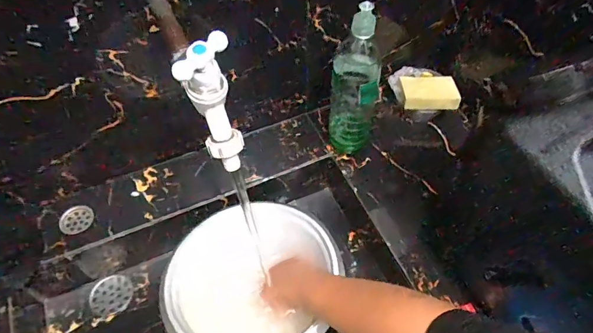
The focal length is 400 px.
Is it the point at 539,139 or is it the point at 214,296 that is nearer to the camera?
the point at 539,139

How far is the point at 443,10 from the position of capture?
0.741m

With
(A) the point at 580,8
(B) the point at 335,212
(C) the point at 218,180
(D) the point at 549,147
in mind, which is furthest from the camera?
(B) the point at 335,212

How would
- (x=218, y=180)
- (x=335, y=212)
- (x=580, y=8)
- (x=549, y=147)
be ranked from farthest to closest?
(x=335, y=212) > (x=218, y=180) > (x=580, y=8) > (x=549, y=147)

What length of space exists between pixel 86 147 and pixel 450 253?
60.0 cm

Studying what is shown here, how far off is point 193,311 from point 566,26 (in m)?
0.649

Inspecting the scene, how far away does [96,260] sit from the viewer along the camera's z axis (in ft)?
2.365

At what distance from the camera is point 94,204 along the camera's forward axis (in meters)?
0.677

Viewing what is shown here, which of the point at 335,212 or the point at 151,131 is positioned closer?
the point at 151,131

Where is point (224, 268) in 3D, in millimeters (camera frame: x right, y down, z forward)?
(-106, 150, 598)

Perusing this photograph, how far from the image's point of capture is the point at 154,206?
68.6cm

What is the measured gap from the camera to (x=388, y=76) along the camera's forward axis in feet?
2.583

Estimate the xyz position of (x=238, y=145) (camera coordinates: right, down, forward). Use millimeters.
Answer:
(-51, -19, 364)

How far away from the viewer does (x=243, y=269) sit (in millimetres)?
597

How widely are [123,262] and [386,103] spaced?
1.895 ft

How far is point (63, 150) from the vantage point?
26.17 inches

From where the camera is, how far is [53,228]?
0.668 m

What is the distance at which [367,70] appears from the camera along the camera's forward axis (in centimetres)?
64.4

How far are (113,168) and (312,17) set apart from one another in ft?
1.358

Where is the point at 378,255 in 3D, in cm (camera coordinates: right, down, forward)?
(14.8, 16.2, 71.7)

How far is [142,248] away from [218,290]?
23.0 cm

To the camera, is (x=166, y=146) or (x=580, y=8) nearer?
(x=580, y=8)

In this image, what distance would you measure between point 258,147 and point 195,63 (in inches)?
16.91
